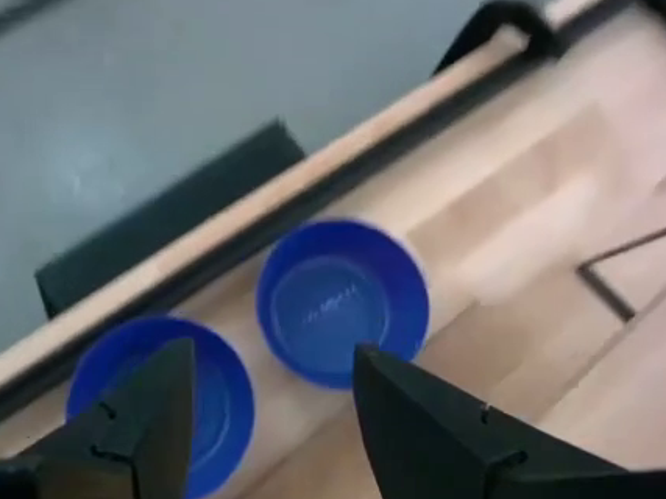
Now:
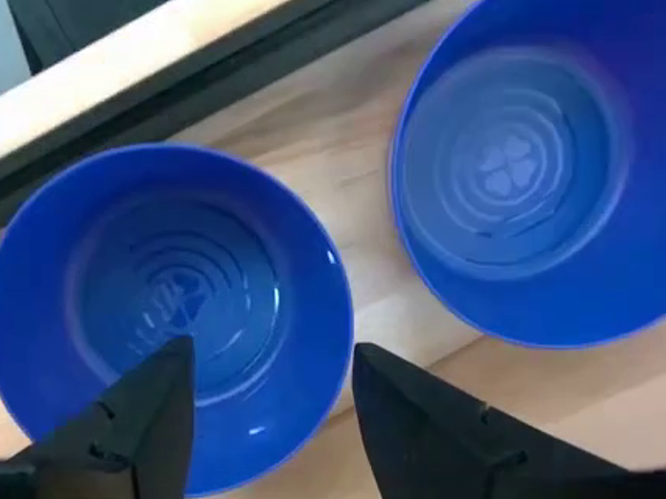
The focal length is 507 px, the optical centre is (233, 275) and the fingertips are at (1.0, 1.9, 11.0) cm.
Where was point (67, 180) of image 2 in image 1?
[107, 339]
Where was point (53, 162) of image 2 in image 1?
[98, 334]
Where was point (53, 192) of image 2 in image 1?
[101, 345]
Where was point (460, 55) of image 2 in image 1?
[288, 264]
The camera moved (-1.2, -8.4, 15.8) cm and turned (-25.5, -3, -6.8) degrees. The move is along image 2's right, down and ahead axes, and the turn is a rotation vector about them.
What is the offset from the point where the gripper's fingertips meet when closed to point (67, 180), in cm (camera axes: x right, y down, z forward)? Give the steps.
Match in image 1: (107, 339)
Lens distortion: small
Without the rotation = (107, 339) rotated by (25.5, 3, 6.8) degrees = (137, 93)
Shift in y = 93 − 180 = -87 px
Pixels from centre = 93 − 275 = -182 px
Depth = (focal length × move down − pixels from centre × move ahead) ÷ shift = (507 × (-8.4) − (-182) × 15.8) ÷ (-87) = (-4258.8 − (-2875.6)) ÷ (-87) = -1383.2 ÷ (-87) = 15.9 cm
Right of the camera = (x − centre x) × depth ÷ focal length = (67 − 233) × 15.9 ÷ 507 = -5.2 cm
Down from the camera = (y − centre y) × depth ÷ focal length = (180 − 275) × 15.9 ÷ 507 = -3.0 cm
From the fingertips = (right, down, depth) − fingertips = (-5.2, -3.0, 15.9) − (1.0, 1.9, 11.0) = (-6.2, -4.9, 4.9) cm
Between the fingers? no
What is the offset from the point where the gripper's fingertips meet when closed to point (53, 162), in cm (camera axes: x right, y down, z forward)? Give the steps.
Match in image 1: (98, 334)
Lens distortion: small
Without the rotation = (98, 334) rotated by (25.5, 3, 6.8) degrees = (127, 87)
Shift in y = 87 − 162 = -75 px
Pixels from centre = 87 − 275 = -188 px
Depth = (focal length × move down − pixels from centre × move ahead) ÷ shift = (507 × (-8.4) − (-188) × 15.8) ÷ (-75) = (-4258.8 − (-2970.4)) ÷ (-75) = -1288.4 ÷ (-75) = 17.2 cm
Right of the camera = (x − centre x) × depth ÷ focal length = (53 − 233) × 17.2 ÷ 507 = -6.1 cm
Down from the camera = (y − centre y) × depth ÷ focal length = (162 − 275) × 17.2 ÷ 507 = -3.8 cm
From the fingertips = (right, down, depth) − fingertips = (-6.1, -3.8, 17.2) − (1.0, 1.9, 11.0) = (-7.1, -5.7, 6.2) cm
Between the fingers? no
